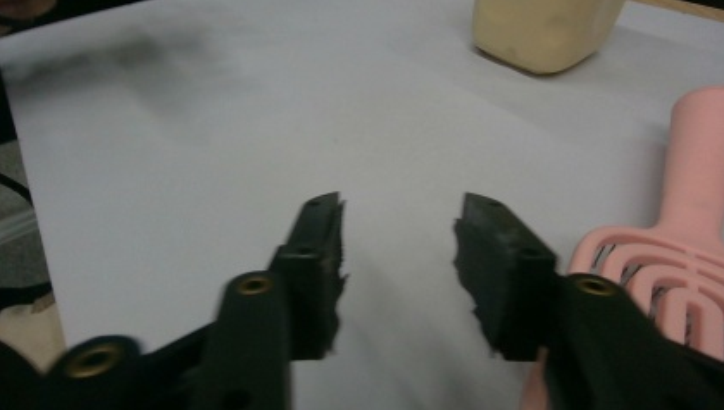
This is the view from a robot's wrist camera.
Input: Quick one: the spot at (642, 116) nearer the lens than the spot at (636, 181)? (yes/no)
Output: No.
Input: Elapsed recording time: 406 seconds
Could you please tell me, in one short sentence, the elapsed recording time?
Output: The elapsed recording time is 406 seconds.
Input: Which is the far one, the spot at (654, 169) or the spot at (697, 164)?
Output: The spot at (654, 169).
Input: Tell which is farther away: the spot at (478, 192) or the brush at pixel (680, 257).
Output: The spot at (478, 192).
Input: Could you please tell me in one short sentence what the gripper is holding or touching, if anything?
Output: The gripper does not appear to be holding anything, as there is nothing between its open jaws.
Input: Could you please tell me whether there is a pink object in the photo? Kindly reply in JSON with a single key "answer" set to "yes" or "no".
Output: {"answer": "yes"}
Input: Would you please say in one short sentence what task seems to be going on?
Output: A gripper seems to be positioned over a white tabletop, perhaps about to pick something up.
